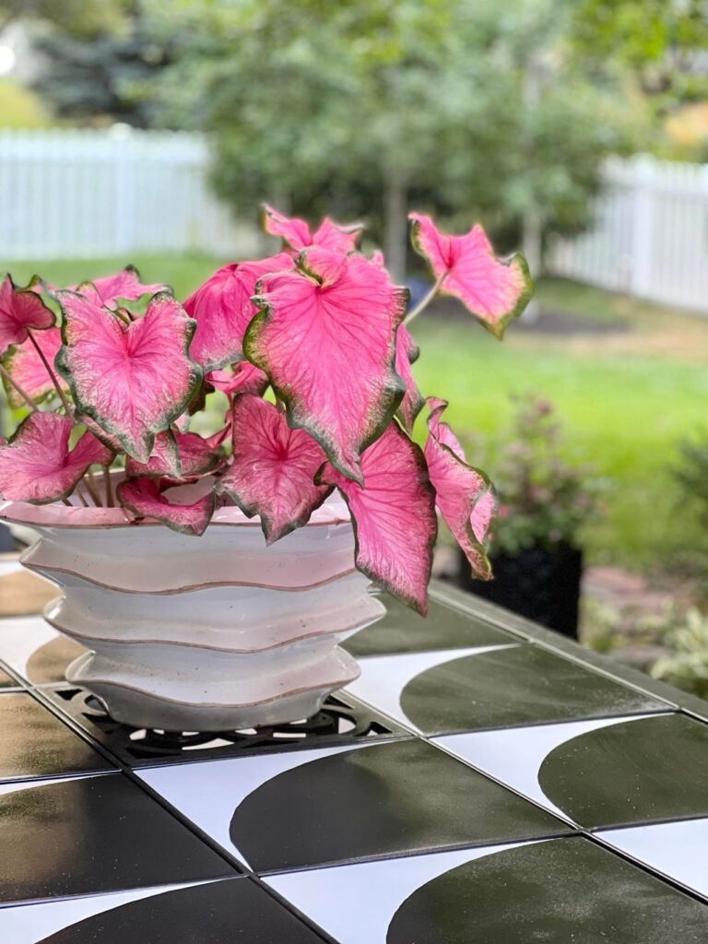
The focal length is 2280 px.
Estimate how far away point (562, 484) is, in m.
4.283
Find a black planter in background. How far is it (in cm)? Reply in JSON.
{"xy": [534, 585], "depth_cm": 410.6}
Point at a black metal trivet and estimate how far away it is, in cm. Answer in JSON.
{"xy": [223, 742], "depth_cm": 183.3}
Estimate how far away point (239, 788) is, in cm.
172.7
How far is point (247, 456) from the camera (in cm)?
170.9
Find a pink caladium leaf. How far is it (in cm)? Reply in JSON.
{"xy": [330, 350], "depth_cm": 164.0}
